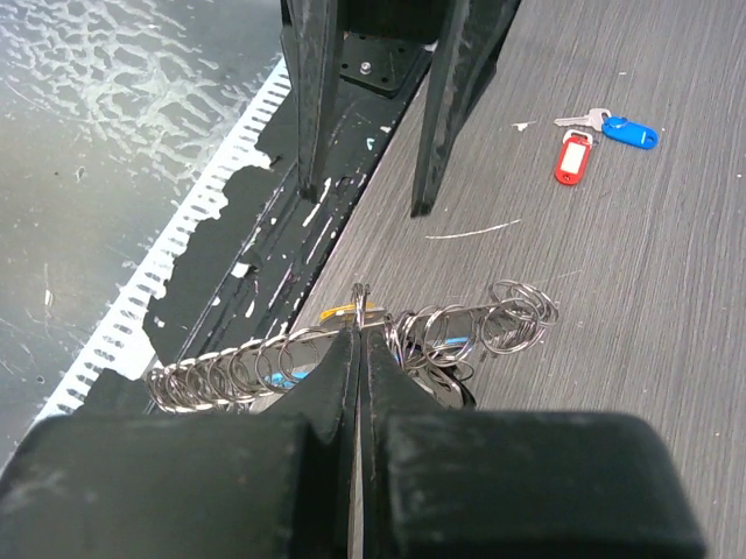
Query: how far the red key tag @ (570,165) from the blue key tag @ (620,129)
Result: 6.5 cm.
